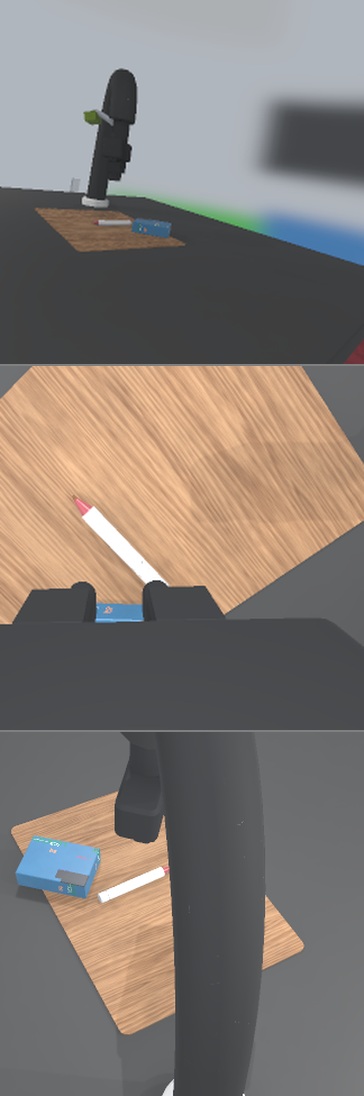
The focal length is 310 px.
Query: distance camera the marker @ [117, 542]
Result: 24.1 centimetres
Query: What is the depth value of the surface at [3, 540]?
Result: 23.8 centimetres
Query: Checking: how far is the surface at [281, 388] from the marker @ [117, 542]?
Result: 16.2 centimetres
